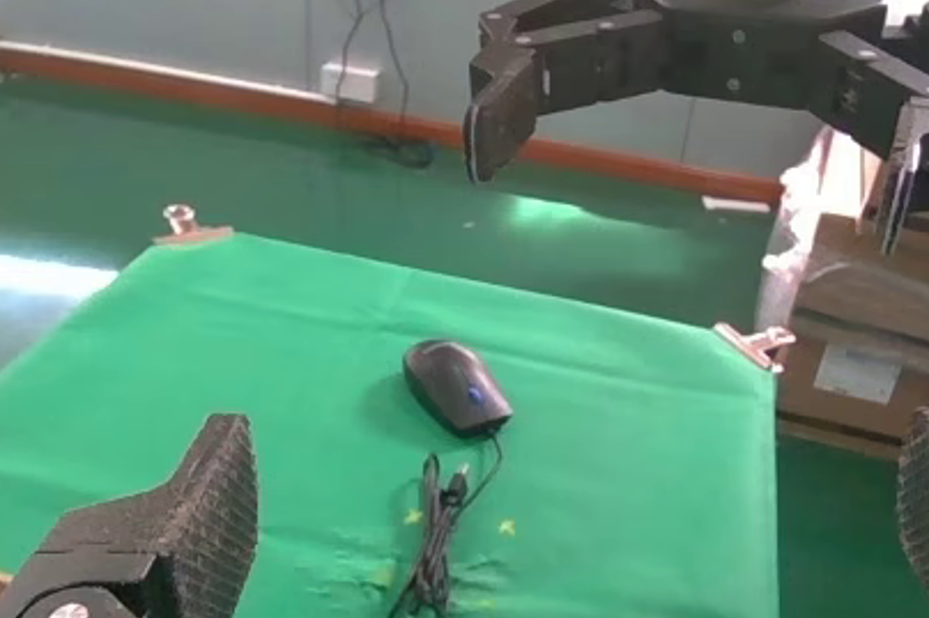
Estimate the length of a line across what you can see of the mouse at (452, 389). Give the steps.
Actual span ≈ 6.0 cm
Opposite edges: (428, 412), (484, 361)
Span in pixels = √((484 - 428)² + (412 - 361)²) = 76 px
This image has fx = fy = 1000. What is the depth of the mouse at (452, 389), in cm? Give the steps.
Depth = focal length × actual span / span in pixels = 1000 × 6.0 / 76 = 78.9 cm
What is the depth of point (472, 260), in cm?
254.2
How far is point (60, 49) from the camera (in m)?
3.155
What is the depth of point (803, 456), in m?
2.003
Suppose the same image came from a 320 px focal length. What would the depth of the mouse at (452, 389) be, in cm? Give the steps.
Depth = focal length × actual span / span in pixels = 320 × 6.0 / 76 = 25.3 cm
